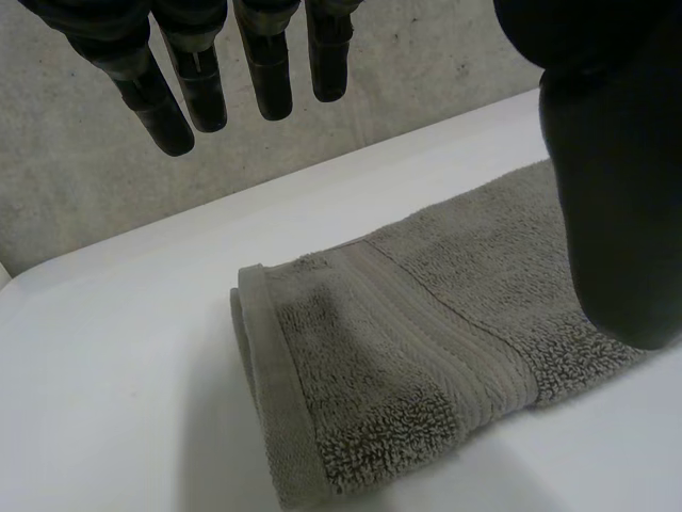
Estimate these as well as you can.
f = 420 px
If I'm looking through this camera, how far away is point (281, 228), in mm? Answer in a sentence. The camera sees point (281, 228) at a depth of 435 mm.
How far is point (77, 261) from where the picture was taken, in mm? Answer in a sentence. From the viewpoint of this photo, point (77, 261) is 554 mm away.
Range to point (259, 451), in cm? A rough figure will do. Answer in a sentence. Relative to the camera, point (259, 451) sits at a depth of 18 cm.
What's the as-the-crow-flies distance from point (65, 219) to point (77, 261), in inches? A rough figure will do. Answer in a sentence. Going straight from point (65, 219) to point (77, 261) covers 3 in.
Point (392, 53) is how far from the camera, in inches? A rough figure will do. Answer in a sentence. From where the picture was taken, point (392, 53) is about 27 in away.
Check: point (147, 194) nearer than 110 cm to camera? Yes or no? Yes.
